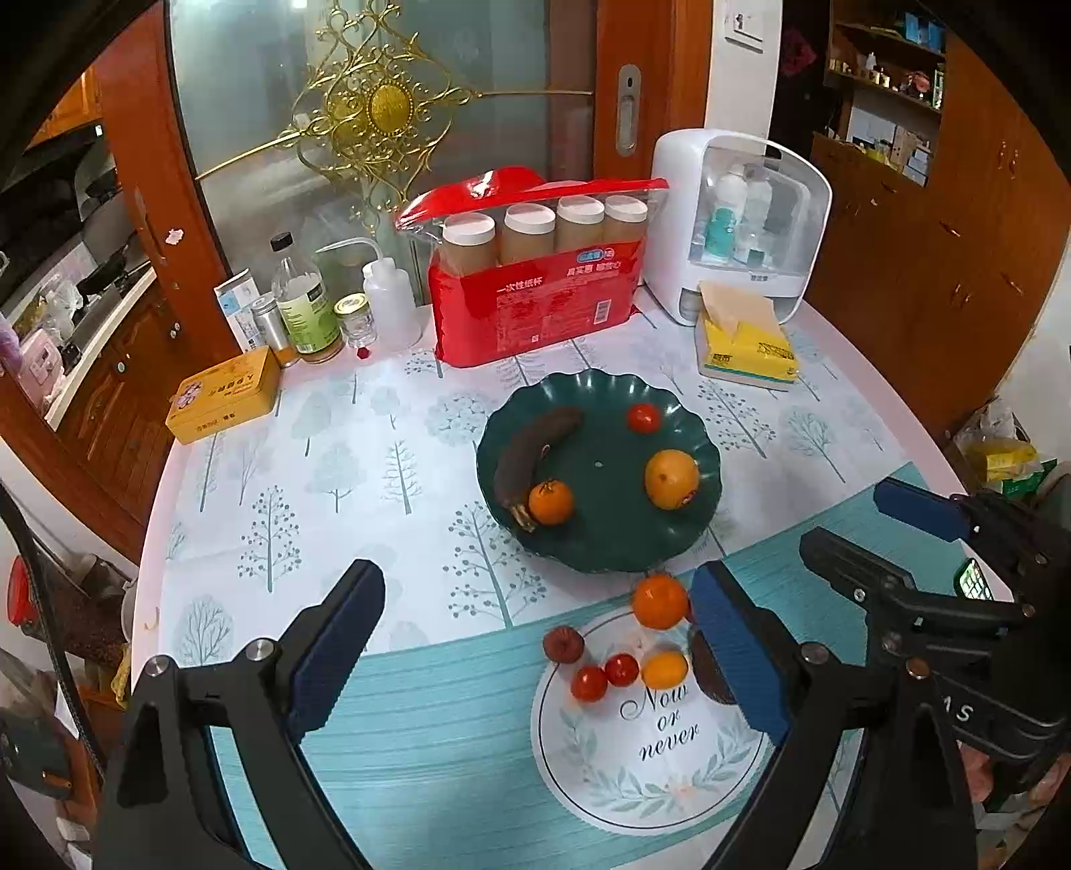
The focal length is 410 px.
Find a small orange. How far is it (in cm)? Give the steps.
Location: (548, 500)
Endpoints: (528, 508), (573, 497)
Size in the image = √((573 − 528)² + (508 − 497)²) = 46 px
True size ≈ 3.9 cm
Depth = focal length × true size ÷ size in the image = 410 × 3.9 ÷ 46 = 34.8 cm
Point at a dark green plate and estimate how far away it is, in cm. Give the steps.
Location: (615, 530)
Endpoints: (487, 427), (714, 513)
Size in the image = √((714 − 487)² + (513 − 427)²) = 243 px
True size ≈ 23.8 cm
Depth = focal length × true size ÷ size in the image = 410 × 23.8 ÷ 243 = 40.2 cm
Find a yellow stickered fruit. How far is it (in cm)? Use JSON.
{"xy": [663, 672], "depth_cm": 26.6}
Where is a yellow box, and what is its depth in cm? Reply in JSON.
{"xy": [235, 391], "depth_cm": 43.8}
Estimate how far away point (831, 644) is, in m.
0.282
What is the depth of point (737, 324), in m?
0.451
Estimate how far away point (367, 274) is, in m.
0.471
